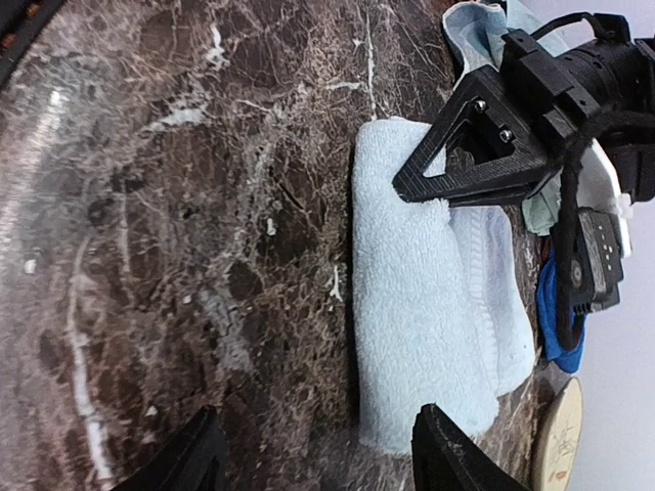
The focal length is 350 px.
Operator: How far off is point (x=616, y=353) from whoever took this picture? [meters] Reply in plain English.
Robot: The range from the camera to point (x=616, y=353) is 0.416m.
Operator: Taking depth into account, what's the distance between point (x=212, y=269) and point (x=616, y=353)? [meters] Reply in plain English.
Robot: The distance from point (x=212, y=269) to point (x=616, y=353) is 0.628m.
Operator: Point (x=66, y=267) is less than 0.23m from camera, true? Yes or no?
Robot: Yes.
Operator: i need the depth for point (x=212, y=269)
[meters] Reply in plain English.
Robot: As far as I can tell, point (x=212, y=269) is 0.141m from the camera.
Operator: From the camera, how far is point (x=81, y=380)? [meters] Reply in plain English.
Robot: Point (x=81, y=380) sits 0.101m from the camera.
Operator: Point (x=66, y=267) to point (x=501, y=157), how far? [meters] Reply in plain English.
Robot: As the crow flies, point (x=66, y=267) to point (x=501, y=157) is 0.206m.
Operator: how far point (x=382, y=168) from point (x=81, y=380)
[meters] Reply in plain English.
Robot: Point (x=81, y=380) lies at a distance from point (x=382, y=168) of about 0.166m.
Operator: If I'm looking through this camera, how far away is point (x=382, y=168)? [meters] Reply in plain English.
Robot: The distance from the camera to point (x=382, y=168) is 0.175m.
